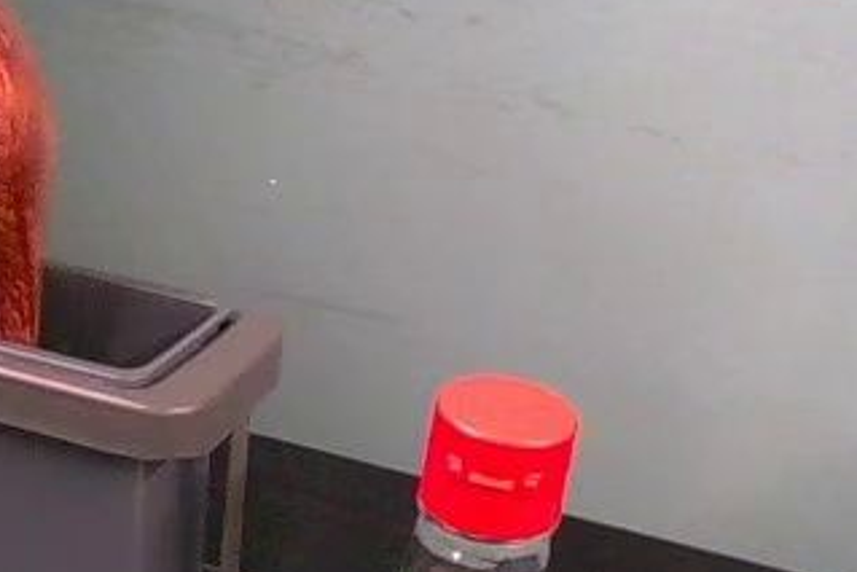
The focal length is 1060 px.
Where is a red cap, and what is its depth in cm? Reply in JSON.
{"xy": [503, 436], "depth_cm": 19.7}
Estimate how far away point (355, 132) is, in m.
0.769
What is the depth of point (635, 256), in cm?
75.3
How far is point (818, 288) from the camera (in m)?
0.729
